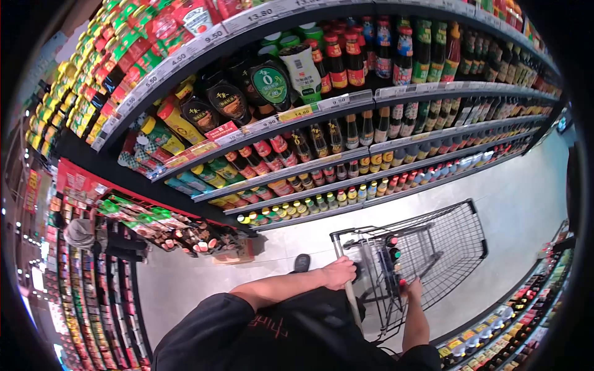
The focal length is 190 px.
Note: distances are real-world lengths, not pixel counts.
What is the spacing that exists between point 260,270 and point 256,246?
0.748ft

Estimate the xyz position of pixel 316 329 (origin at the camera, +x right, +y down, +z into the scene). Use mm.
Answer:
(44, 259, 278)

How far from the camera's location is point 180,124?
464mm

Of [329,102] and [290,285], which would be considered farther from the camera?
[329,102]

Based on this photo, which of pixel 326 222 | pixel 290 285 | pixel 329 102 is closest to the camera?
pixel 290 285

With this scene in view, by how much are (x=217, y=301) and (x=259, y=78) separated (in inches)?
18.65

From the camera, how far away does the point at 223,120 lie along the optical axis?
0.489 m

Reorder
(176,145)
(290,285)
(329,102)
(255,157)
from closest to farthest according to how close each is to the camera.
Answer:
(290,285) → (329,102) → (176,145) → (255,157)

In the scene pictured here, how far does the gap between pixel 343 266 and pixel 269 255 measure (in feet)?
3.716

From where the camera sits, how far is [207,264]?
1793 mm

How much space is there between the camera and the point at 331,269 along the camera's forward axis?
522mm

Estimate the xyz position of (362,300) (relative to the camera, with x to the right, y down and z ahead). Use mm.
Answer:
(511, 822, 1158)

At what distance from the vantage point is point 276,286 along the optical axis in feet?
1.327

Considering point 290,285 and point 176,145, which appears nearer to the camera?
point 290,285

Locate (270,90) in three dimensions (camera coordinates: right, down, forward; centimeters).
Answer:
(-5.5, -24.2, 41.6)

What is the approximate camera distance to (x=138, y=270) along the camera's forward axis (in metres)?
2.003

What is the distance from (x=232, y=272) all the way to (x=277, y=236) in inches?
23.27

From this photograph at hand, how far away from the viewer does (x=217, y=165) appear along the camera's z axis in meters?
0.714

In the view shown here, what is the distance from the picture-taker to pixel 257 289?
37.2 cm

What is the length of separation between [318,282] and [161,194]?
0.878 meters

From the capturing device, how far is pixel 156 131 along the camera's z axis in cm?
44.6

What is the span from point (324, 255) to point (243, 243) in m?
0.665
